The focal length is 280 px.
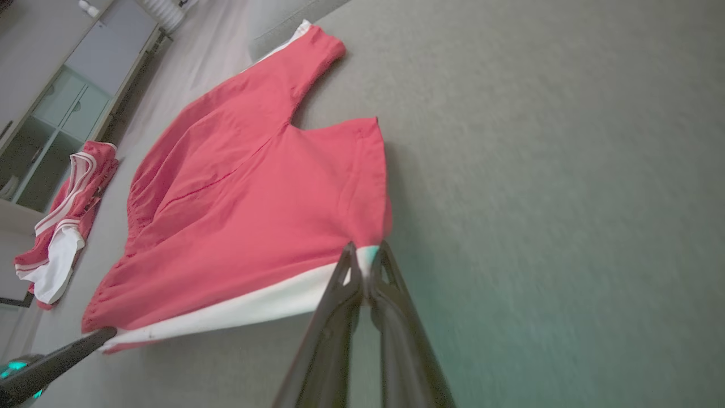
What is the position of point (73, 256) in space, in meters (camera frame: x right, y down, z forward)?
(-0.452, 0.047, 0.418)

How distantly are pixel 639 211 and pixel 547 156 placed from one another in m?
0.050

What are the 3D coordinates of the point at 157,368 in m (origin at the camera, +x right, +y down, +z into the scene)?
(-0.195, 0.135, 0.258)

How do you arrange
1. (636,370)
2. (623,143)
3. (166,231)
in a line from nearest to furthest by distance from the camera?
1. (636,370)
2. (623,143)
3. (166,231)

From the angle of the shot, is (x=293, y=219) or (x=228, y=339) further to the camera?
(x=228, y=339)

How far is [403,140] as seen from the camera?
20.3 cm

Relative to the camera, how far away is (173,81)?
197.5 centimetres

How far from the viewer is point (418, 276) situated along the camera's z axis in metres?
0.168

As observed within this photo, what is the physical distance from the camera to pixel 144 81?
2416 millimetres

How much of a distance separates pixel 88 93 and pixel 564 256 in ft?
9.141

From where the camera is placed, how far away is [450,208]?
0.562 ft

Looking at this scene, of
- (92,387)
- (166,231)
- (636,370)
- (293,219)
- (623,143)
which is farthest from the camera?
(92,387)

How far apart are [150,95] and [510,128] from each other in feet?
9.136

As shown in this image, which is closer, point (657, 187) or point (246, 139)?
point (657, 187)

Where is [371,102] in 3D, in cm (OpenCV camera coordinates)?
(0.7, -10.3, 23.1)

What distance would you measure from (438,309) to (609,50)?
7.32 inches

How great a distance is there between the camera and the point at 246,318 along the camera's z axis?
0.180m

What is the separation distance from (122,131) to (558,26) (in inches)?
110.89

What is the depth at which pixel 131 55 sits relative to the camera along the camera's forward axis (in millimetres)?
2167

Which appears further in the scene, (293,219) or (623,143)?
(293,219)

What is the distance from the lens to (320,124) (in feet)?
0.821

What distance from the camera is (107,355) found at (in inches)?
11.96

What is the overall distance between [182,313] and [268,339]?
0.248 ft
